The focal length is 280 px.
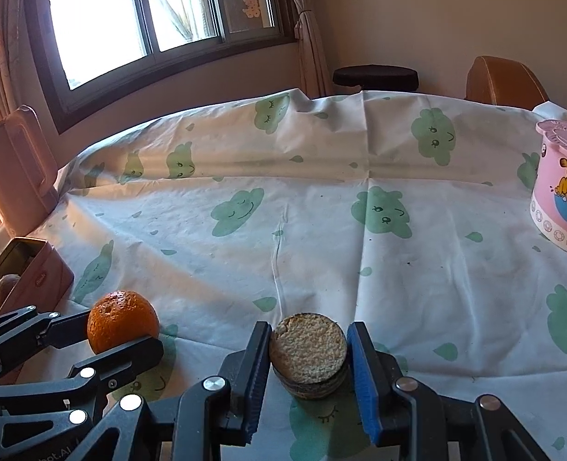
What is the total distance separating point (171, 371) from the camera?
0.138m

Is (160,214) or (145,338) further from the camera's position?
(160,214)

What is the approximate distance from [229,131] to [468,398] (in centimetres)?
32.5

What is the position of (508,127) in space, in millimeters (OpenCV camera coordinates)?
(230, -116, 212)

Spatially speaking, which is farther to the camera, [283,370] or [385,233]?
[385,233]

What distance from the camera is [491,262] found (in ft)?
0.496

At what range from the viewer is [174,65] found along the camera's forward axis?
122.3cm

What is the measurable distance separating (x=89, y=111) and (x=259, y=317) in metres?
1.301

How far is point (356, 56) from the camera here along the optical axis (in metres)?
1.988

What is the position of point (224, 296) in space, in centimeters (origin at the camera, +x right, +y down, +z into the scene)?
(-3.8, 4.1, 17.3)

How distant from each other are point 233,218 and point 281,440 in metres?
0.177

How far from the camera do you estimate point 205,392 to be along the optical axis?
0.228ft

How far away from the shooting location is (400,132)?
24.5 cm

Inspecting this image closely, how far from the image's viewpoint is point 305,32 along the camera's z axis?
1.778 metres

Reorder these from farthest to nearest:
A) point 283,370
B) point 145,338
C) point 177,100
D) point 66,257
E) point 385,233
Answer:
point 177,100
point 66,257
point 385,233
point 145,338
point 283,370

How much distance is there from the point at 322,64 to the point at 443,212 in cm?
220.6

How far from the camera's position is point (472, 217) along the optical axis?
0.187 m

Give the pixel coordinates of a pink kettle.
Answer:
[15,169]
